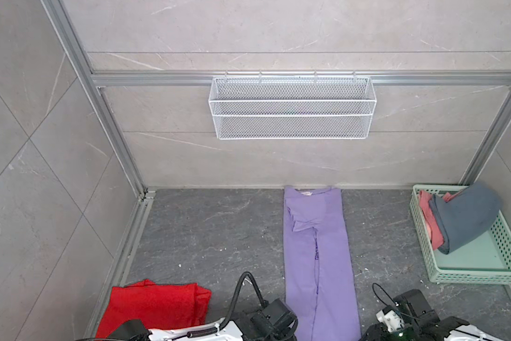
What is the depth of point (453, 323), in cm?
65.1
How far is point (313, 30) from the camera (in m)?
0.846
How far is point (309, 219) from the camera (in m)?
1.134
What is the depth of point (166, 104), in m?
1.018
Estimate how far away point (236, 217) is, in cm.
115.2
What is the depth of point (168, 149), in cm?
113.3
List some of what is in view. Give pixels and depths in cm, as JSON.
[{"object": "purple t shirt", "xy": [322, 301], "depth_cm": 94.1}, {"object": "white wire mesh basket", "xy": [315, 103], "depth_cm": 98.2}, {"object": "grey blue t shirt", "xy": [467, 217], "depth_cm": 101.4}, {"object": "pink red t shirt", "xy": [436, 233], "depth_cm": 101.5}, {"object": "green plastic basket", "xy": [496, 256], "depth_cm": 104.4}, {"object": "red folded t shirt", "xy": [184, 306], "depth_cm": 89.8}]
